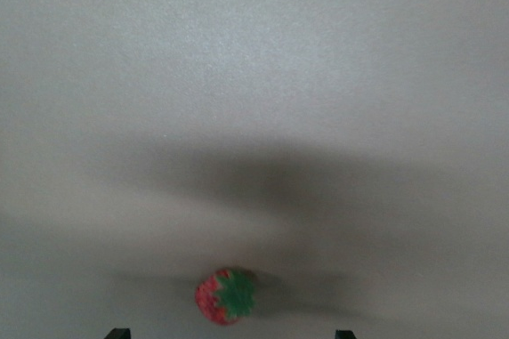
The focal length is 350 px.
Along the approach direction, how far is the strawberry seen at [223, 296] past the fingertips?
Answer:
39 millimetres more.
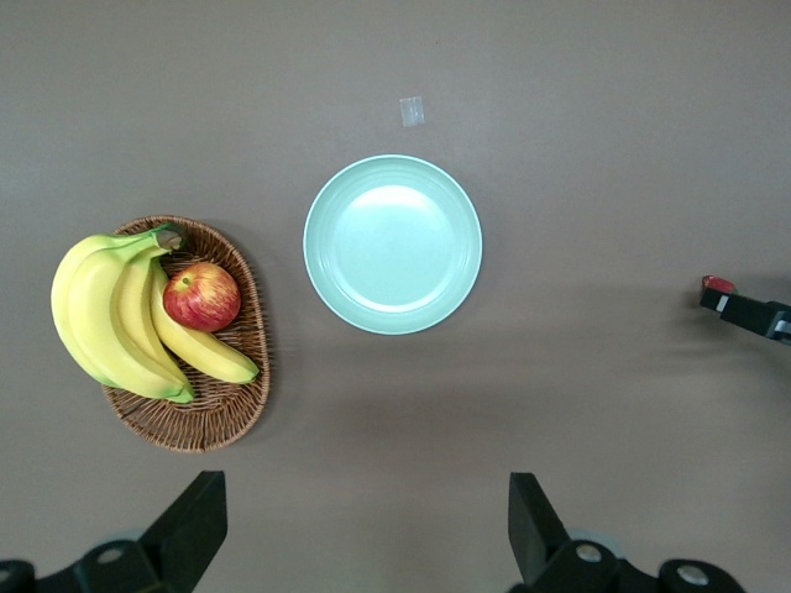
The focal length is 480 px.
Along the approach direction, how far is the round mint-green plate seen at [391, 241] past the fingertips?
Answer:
395 millimetres more.
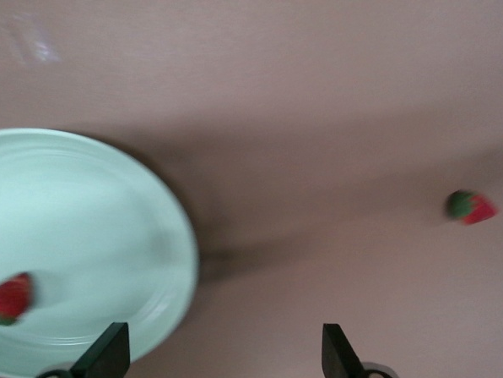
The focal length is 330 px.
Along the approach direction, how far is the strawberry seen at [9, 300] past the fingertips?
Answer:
68 millimetres more.
